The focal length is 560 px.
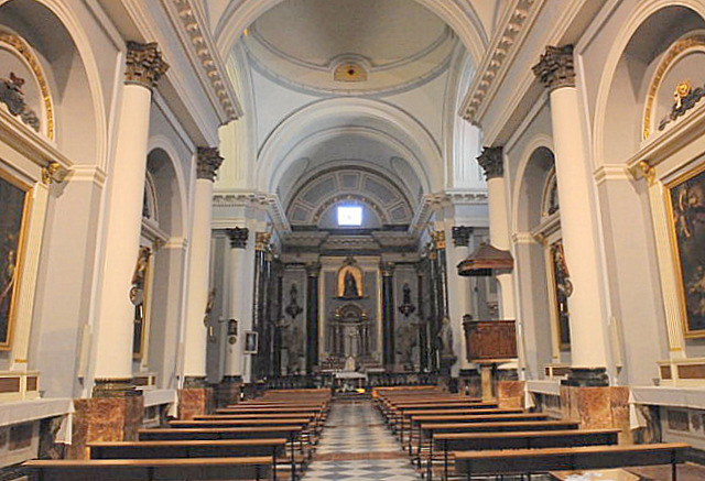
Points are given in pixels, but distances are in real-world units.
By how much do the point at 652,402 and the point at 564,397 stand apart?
1.19m

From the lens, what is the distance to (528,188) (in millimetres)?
10156

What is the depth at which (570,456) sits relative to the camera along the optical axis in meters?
3.96

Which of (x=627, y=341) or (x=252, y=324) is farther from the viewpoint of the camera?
(x=252, y=324)

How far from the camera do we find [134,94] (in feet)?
24.3

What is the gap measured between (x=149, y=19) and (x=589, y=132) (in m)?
5.91

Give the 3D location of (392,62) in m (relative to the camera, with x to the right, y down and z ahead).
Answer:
(1.28, -5.69, 18.00)

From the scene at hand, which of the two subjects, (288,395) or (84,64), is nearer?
(84,64)

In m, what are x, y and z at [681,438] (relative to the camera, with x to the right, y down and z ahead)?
(3.46, 2.08, 5.93)

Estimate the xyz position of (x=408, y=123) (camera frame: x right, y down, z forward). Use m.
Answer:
(1.87, -3.92, 18.97)

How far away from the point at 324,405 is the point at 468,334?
3976 millimetres

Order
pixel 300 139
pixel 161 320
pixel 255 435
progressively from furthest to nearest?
pixel 300 139
pixel 161 320
pixel 255 435

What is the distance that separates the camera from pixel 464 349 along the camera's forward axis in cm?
1612

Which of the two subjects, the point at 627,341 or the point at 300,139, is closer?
the point at 627,341

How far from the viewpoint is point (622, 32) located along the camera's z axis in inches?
258

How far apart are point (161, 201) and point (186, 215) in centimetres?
49

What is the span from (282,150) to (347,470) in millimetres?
13811

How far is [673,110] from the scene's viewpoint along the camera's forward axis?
6.46 metres

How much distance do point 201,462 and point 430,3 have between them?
10.2 meters

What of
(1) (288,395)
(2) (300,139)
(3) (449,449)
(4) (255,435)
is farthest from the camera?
(2) (300,139)

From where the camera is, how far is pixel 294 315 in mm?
24797

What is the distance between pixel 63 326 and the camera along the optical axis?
20.6ft

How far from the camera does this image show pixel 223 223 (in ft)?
55.2
